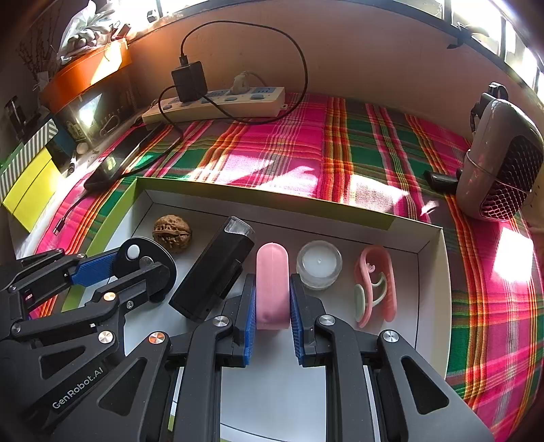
Taking the spot at pixel [360, 262] as the reference, the spot at pixel [254, 101] is farther away by 13.6 cm.
Of the spot at pixel [231, 369] and the spot at pixel [375, 116], the one with the larger depth is the spot at pixel [375, 116].
Of the spot at pixel [389, 136] and the spot at pixel [337, 237], the one nearer the lens is the spot at pixel [337, 237].
The distance from the camera to the spot at pixel [278, 325] is 10.0 cm.
